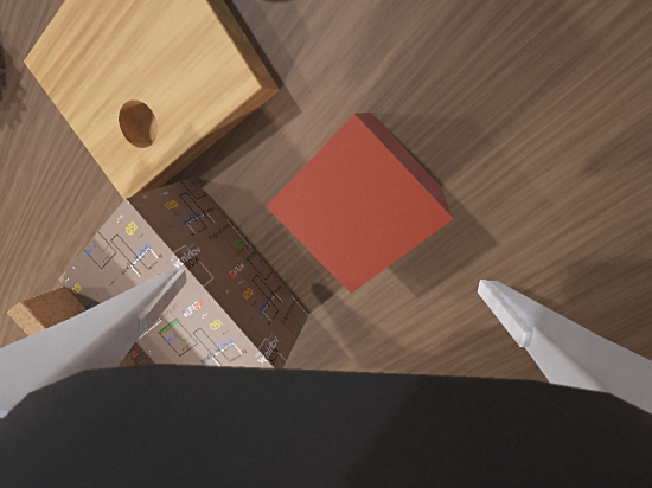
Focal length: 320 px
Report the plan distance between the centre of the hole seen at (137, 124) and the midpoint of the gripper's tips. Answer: 11 cm
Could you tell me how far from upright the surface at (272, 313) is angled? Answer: 0 degrees
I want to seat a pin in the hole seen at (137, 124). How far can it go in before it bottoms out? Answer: 1 cm
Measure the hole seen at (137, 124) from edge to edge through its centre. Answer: 2 cm
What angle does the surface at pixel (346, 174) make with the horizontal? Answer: 0 degrees
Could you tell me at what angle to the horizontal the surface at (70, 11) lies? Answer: 0 degrees
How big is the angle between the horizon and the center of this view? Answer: 63 degrees
